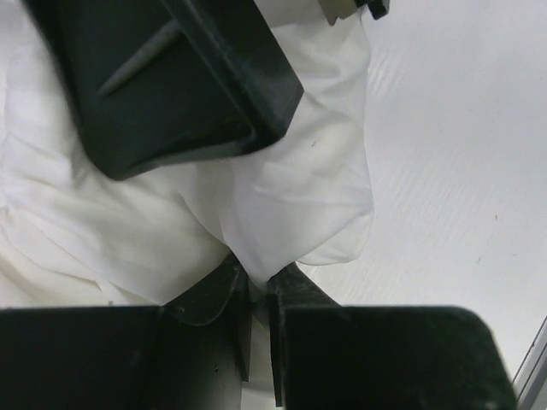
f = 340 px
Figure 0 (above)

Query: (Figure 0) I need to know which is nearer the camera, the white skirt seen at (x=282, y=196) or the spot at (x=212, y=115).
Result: the spot at (x=212, y=115)
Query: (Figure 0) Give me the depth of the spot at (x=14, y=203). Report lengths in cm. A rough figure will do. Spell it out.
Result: sixteen centimetres
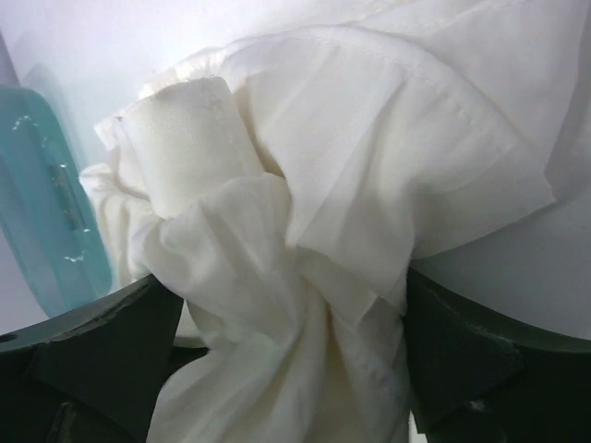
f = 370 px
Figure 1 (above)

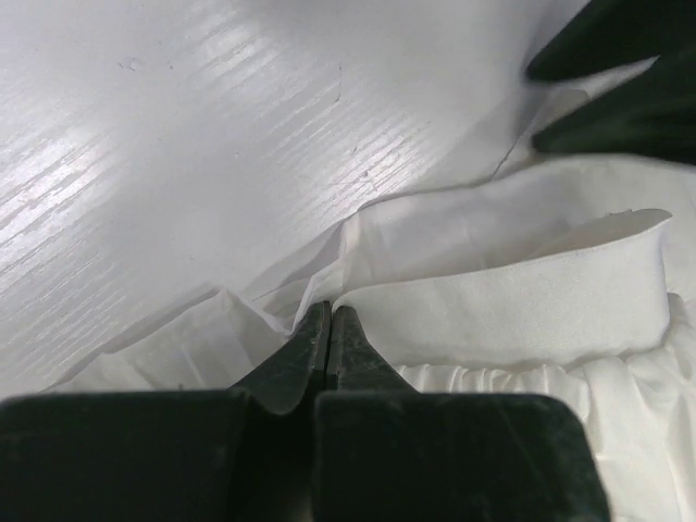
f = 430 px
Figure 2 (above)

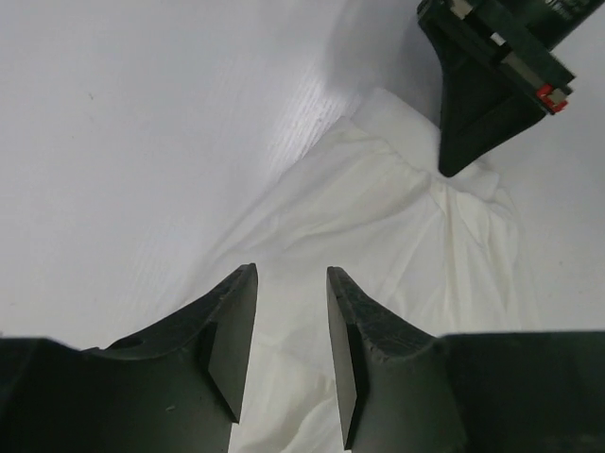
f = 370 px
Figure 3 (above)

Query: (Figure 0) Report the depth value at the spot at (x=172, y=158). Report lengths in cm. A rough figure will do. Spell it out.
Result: eight centimetres
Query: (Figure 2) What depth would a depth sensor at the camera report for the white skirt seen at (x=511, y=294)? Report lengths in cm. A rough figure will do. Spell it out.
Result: sixteen centimetres
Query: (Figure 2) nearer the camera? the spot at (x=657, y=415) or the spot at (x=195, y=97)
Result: the spot at (x=195, y=97)
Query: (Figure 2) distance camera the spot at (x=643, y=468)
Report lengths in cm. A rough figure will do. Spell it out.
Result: twenty centimetres
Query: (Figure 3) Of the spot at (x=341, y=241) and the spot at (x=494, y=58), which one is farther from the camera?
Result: the spot at (x=341, y=241)
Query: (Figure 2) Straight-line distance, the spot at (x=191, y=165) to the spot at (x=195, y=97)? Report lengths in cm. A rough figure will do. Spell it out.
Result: two centimetres
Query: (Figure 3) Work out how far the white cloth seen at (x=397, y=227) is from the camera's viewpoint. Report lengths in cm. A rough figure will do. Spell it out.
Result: thirty centimetres
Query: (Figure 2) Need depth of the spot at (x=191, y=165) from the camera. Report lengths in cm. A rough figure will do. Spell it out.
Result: twelve centimetres
